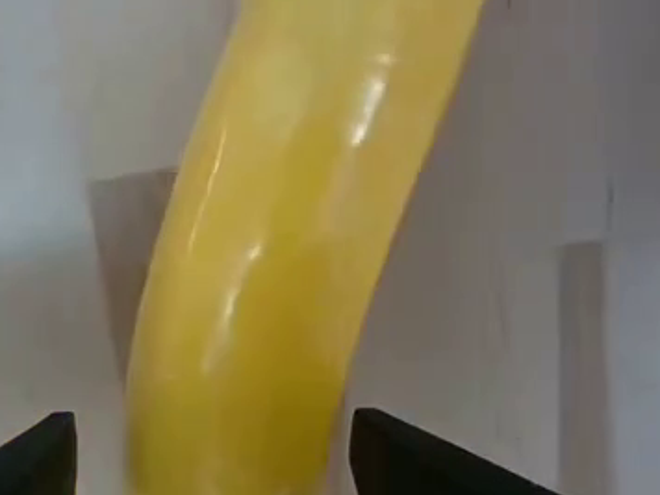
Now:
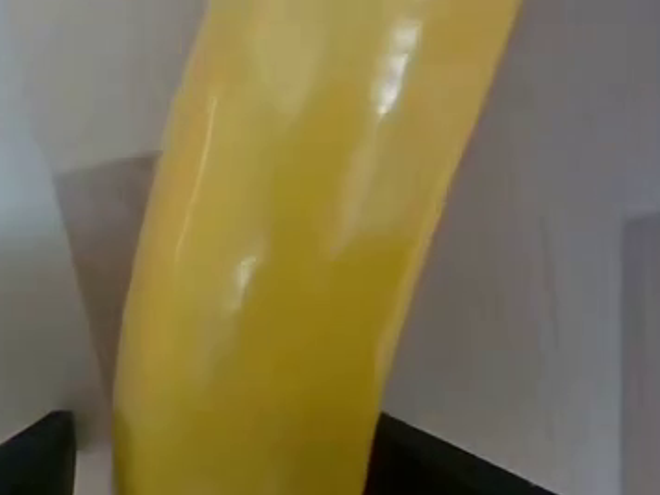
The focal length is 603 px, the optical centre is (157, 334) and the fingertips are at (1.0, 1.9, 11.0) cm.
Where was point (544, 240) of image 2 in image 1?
[492, 259]
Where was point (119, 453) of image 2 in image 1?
[130, 430]
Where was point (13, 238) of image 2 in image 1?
[51, 235]
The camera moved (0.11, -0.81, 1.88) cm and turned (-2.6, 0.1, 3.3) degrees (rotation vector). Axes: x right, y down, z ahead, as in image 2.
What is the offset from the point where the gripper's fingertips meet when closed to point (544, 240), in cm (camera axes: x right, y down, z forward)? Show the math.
Match in image 1: (492, 259)
Lens distortion: small
With the camera's turn undone = (492, 259) rotated by (2.6, -0.1, -3.3) degrees = (487, 212)
Parallax in x = 487 - 544 = -57 px
Pixels from centre = 487 - 157 = 330 px
Depth = (focal length · move right - pixels from centre · move ahead) / parallax = (603 · 0.11 - 330 · 1.88) / (-57) = (66.33 - 620.4) / (-57) = -554.07 / (-57) = 9.7 cm
Right of the camera = (x - centre x) · depth / focal length = (544 - 157) · 9.7 / 603 = 6.2 cm
Down from the camera = (y - centre y) · depth / focal length = (240 - 334) · 9.7 / 603 = -1.5 cm
From the fingertips = (right, down, depth) - fingertips = (6.2, -1.5, 9.7) - (1.0, 1.9, 11.0) = (5.2, -3.4, -1.3) cm
Between the fingers? no
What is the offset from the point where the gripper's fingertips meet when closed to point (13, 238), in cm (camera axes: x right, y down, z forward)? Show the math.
Match in image 1: (51, 235)
Lens distortion: small
With the camera's turn undone = (51, 235) rotated by (2.6, -0.1, -3.3) degrees = (43, 213)
Parallax in x = 43 - 13 = 30 px
Pixels from centre = 43 - 157 = -114 px
Depth = (focal length · move right - pixels from centre · move ahead) / parallax = (603 · 0.11 - (-114) · 1.88) / 30 = (66.33 - (-214.32)) / 30 = 280.65 / 30 = 9.4 cm
Right of the camera = (x - centre x) · depth / focal length = (13 - 157) · 9.4 / 603 = -2.2 cm
Down from the camera = (y - centre y) · depth / focal length = (238 - 334) · 9.4 / 603 = -1.5 cm
From the fingertips = (right, down, depth) - fingertips = (-2.2, -1.5, 9.4) - (1.0, 1.9, 11.0) = (-3.2, -3.4, -1.6) cm
Between the fingers? no
